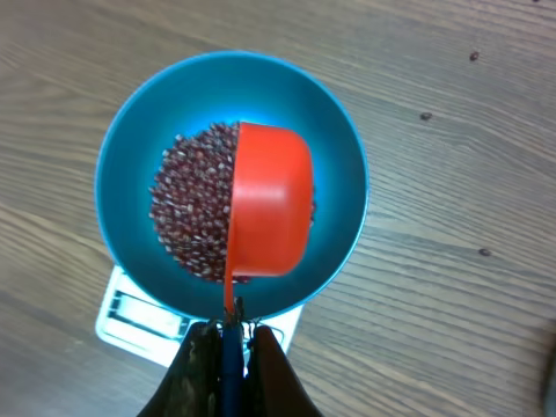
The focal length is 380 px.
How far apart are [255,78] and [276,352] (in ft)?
0.699

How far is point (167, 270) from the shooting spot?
0.845 ft

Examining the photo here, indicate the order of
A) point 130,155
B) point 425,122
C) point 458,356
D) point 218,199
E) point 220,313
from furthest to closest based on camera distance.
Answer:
point 425,122, point 458,356, point 218,199, point 130,155, point 220,313

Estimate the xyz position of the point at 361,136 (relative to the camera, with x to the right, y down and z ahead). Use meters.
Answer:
(0.073, -0.064, 0.338)

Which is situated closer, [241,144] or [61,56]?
[241,144]

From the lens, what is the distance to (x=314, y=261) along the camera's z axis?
0.261 m

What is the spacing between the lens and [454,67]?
0.348m

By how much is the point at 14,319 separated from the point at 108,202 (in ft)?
0.583

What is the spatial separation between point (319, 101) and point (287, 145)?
114 millimetres

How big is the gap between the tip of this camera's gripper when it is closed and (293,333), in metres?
0.234

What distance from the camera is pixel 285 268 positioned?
0.467 ft

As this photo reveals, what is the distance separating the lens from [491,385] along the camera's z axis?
12.52 inches

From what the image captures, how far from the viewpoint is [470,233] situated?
33.1cm

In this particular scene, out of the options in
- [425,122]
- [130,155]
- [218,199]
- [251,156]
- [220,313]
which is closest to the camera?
[251,156]

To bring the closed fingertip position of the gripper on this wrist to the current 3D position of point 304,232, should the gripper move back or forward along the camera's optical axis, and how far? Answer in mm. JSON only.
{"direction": "forward", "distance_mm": 44}

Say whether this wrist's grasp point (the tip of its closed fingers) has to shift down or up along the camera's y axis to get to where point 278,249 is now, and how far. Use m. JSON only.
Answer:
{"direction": "up", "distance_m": 0.020}

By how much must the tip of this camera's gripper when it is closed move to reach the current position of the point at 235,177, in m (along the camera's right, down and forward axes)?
(-0.006, -0.045, 0.033)

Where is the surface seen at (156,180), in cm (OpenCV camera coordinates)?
(-9.2, -2.2, 27.9)

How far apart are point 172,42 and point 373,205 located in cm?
23.7

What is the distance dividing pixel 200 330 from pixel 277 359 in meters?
0.019

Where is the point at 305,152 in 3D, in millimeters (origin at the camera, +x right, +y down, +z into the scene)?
(10, -21, 142)

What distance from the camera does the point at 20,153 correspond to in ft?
1.068

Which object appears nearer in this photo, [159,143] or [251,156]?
[251,156]

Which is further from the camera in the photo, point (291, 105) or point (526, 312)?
point (526, 312)

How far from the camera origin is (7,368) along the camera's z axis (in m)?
0.304

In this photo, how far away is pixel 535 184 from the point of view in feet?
1.109

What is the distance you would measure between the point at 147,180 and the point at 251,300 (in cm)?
11.8
